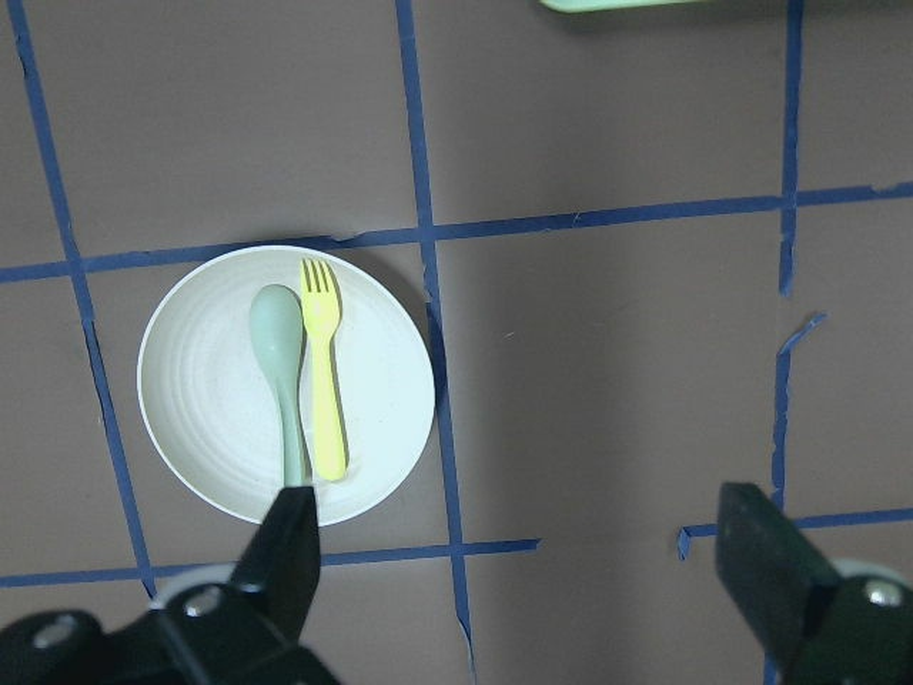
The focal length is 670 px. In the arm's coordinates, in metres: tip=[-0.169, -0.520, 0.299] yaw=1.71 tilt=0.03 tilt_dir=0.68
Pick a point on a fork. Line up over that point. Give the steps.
Fork: at (318, 284)
Where the gripper would land: (488, 295)
Error right in the image: about -0.113 m
Error up in the image: about 0.011 m
Image right, in the arm's axes = (cos(yaw), sin(yaw)) = (cos(1.71), sin(1.71)) = (-0.139, 0.990)
Image up, in the arm's axes = (-sin(yaw), cos(yaw)) = (-0.990, -0.139)
Move = error right * image right + error up * image up = -0.113 * (-0.139, 0.990) + 0.011 * (-0.990, -0.139) = (0.005, -0.113) m
New position = tip + move = (-0.169, -0.520) + (0.005, -0.113) = (-0.164, -0.633) m
Distance to move = sqrt(0.005^2 + (-0.113)^2) = 0.113 m
Lined up before the move (within 0.02 m)? 0.113 >= 0.02, so no
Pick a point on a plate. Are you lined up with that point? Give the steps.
Plate: at (207, 406)
Where the gripper would land: (488, 295)
Error right in the image: about -0.200 m
Error up in the image: about -0.076 m
Image right, in the arm's axes = (cos(yaw), sin(yaw)) = (cos(1.71), sin(1.71)) = (-0.139, 0.990)
Image up, in the arm's axes = (-sin(yaw), cos(yaw)) = (-0.990, -0.139)
Move = error right * image right + error up * image up = -0.200 * (-0.139, 0.990) + (-0.076) * (-0.990, -0.139) = (0.103, -0.187) m
New position = tip + move = (-0.169, -0.520) + (0.103, -0.187) = (-0.066, -0.707) m
Distance to move = sqrt(0.103^2 + (-0.187)^2) = 0.213 m
Lined up (within 0.02 m)? 0.213 >= 0.02, so no
